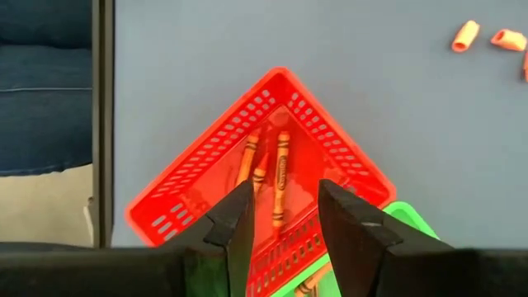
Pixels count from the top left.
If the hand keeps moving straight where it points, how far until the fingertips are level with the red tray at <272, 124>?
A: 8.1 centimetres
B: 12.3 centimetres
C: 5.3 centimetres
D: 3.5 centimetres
B

